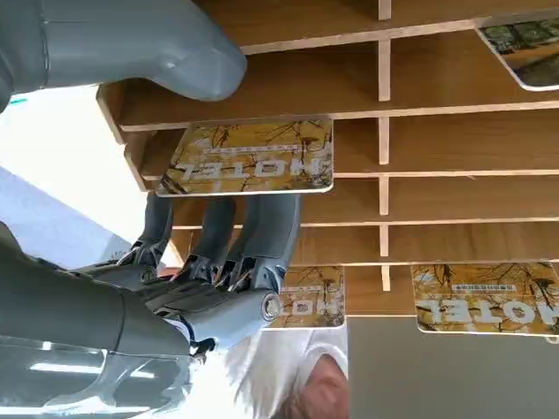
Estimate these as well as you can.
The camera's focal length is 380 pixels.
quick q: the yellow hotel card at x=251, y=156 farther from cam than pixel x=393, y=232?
no
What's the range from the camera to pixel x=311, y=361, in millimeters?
About 695 millimeters.
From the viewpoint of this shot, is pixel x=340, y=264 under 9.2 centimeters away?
no
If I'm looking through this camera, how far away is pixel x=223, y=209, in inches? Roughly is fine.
7 inches or so.
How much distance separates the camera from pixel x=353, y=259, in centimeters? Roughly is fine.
About 19 centimeters from the camera.
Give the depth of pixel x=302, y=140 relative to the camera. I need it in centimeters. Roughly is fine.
13 centimeters from the camera.
